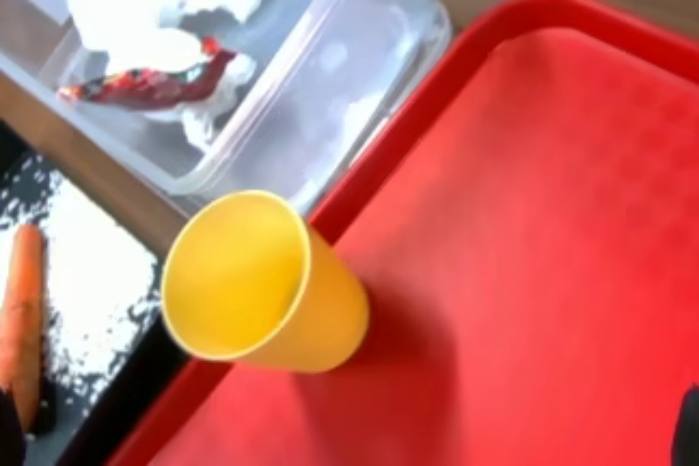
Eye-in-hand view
The yellow cup: how wide?
3.7 inches
